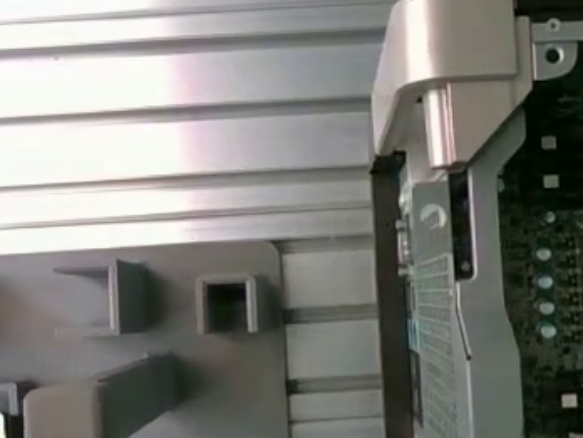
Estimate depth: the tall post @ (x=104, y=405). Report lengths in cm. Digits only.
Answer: 23.6
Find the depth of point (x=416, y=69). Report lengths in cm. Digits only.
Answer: 21.9
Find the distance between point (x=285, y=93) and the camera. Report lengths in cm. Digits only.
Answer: 39.0
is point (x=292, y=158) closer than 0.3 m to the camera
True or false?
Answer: False
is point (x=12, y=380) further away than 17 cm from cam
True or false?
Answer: True
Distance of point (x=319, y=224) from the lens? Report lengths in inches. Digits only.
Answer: 15.0
